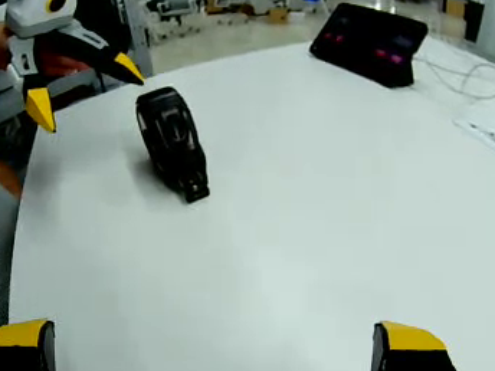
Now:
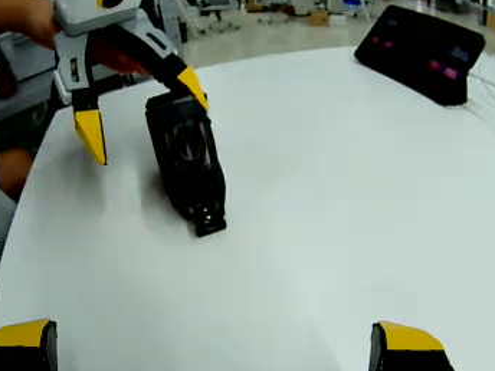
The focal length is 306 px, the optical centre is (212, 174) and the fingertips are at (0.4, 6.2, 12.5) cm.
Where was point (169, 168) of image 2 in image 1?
[158, 150]
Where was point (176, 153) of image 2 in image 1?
[166, 135]
